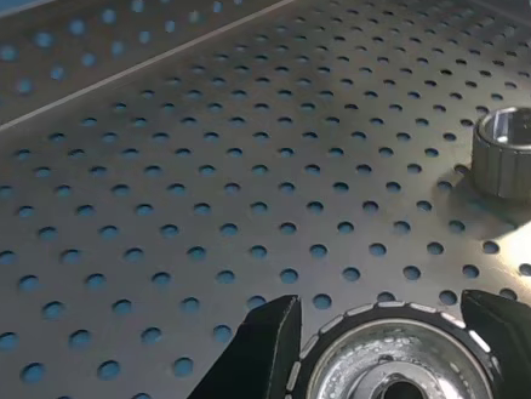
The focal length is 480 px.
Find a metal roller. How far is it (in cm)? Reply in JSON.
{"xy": [519, 142], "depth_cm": 18.8}
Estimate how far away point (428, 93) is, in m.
0.229
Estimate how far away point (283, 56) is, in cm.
24.0
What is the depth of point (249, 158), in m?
0.195
